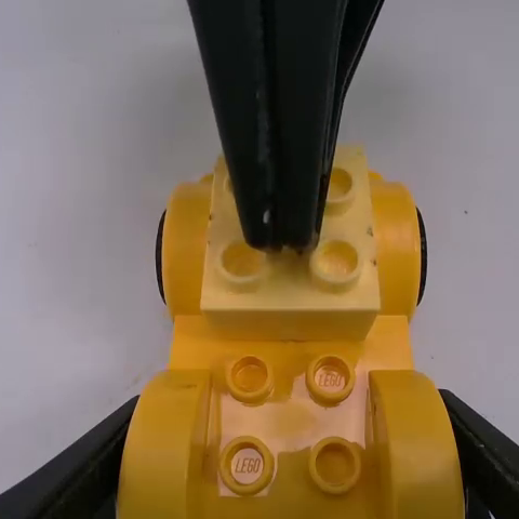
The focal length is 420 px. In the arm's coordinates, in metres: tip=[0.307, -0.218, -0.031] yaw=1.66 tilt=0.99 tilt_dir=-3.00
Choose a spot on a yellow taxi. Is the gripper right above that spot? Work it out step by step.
Yellow taxi: at (295, 417)
Where the gripper would land: (290, 416)
Error right in the picture ≈ 0.003 m
Error up in the picture ≈ -0.003 m
Picture right, in the arm's axes = (cos(yaw), sin(yaw)) = (cos(1.66), sin(1.66)) = (-0.089, 0.996)
Picture up, in the arm's axes = (-sin(yaw), cos(yaw)) = (-0.996, -0.089)
Move = error right × picture right + error up × picture up = 0.003 × (-0.089, 0.996) + (-0.003) × (-0.996, -0.089) = (0.003, 0.003) m
Goal = tip + move = (0.307, -0.218) + (0.003, 0.003) = (0.310, -0.215) m
Distance to move = √(0.003² + 0.003²) = 0.004 m
Lined up (within 0.02 m)? 0.004 < 0.02, so yes
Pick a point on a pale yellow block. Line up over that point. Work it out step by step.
Pale yellow block: at (290, 292)
Where the gripper would land: (290, 416)
Error right in the picture ≈ 0.002 m
Error up in the picture ≈ 0.015 m
Picture right, in the arm's axes = (cos(yaw), sin(yaw)) = (cos(1.66), sin(1.66)) = (-0.089, 0.996)
Picture up, in the arm's axes = (-sin(yaw), cos(yaw)) = (-0.996, -0.089)
Move = error right × picture right + error up × picture up = 0.002 × (-0.089, 0.996) + 0.015 × (-0.996, -0.089) = (-0.015, 0.001) m
Goal = tip + move = (0.307, -0.218) + (-0.015, 0.001) = (0.292, -0.217) m
Distance to move = √((-0.015)² + 0.001²) = 0.015 m
Lined up before moving (within 0.02 m)? 0.015 < 0.02, so yes
